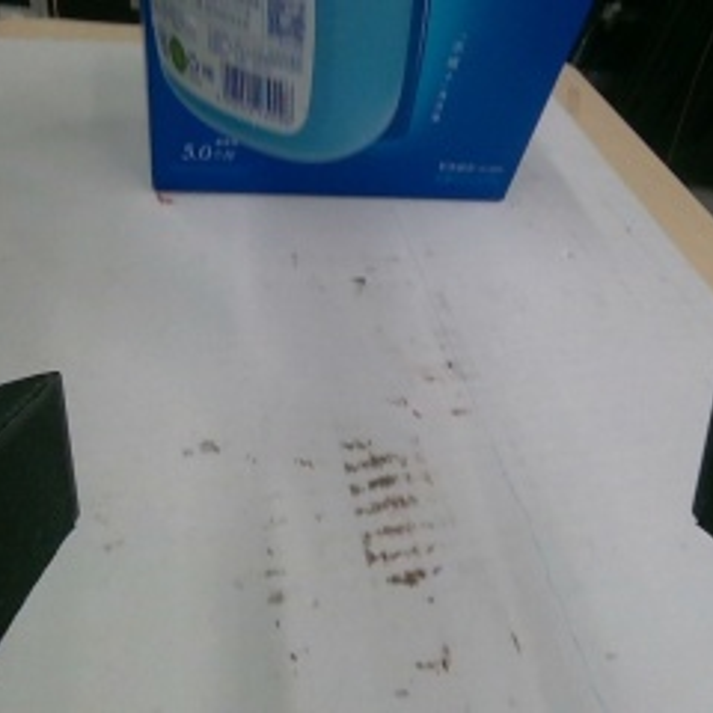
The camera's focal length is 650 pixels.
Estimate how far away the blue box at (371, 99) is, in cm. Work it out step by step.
Real size ≈ 24.2 cm
Edges: (150, 99), (545, 99)
Size in the image = 545 − 150 = 395 px
Depth = focal length × real size / size in the image = 650 × 24.2 / 395 = 39.8 cm
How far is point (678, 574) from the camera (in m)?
0.28
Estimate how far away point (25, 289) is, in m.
0.34
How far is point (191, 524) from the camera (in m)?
0.27
